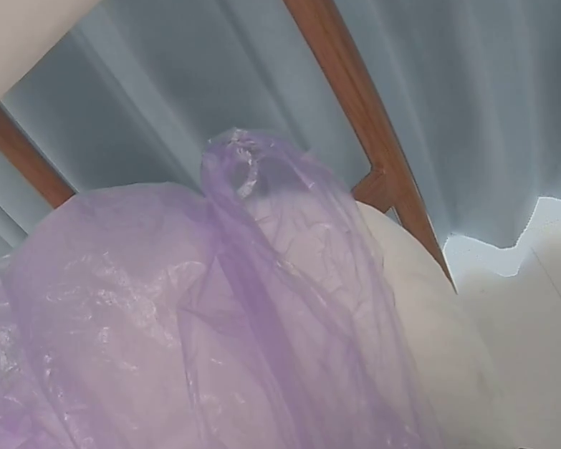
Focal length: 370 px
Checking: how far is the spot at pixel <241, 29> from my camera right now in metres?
Its depth is about 0.473 metres.
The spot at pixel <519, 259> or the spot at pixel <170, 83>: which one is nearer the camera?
That's the spot at pixel <170, 83>.
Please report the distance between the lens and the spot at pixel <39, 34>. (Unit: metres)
Its depth is about 0.242 metres.
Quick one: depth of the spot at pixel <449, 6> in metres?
Depth: 0.388 metres.
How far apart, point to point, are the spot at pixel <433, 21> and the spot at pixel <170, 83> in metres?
~0.338 metres
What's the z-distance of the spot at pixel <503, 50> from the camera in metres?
Estimated at 0.430 metres.
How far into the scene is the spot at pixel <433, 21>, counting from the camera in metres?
0.420 metres.
